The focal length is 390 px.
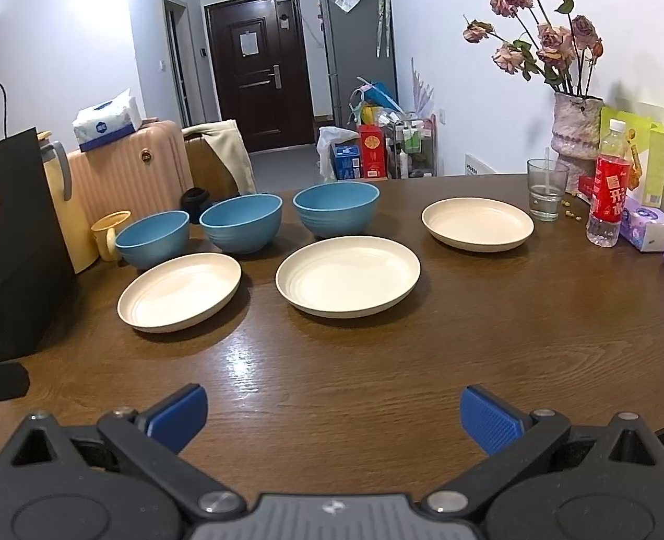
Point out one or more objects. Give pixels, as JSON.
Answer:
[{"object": "glass", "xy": [546, 188]}]

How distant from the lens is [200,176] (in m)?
1.07

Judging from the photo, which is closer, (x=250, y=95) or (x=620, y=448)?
(x=620, y=448)

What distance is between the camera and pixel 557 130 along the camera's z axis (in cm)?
77.4

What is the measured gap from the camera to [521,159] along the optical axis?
4.082ft

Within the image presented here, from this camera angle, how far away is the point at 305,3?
13.479 feet

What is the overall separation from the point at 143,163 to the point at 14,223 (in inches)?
13.52

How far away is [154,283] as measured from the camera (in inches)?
23.78

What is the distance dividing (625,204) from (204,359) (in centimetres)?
76.4

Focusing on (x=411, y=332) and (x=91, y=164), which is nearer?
(x=411, y=332)

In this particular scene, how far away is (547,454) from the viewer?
2.68 inches

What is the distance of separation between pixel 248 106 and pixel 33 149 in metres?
4.74

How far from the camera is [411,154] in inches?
91.76

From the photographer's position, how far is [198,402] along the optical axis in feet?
0.38

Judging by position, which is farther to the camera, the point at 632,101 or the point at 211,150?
the point at 211,150

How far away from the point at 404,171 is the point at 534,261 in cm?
194.4

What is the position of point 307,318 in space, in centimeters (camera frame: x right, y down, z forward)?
(-3.2, 6.3, 50.2)

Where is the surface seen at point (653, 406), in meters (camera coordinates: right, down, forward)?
(0.345, 0.138, 0.288)
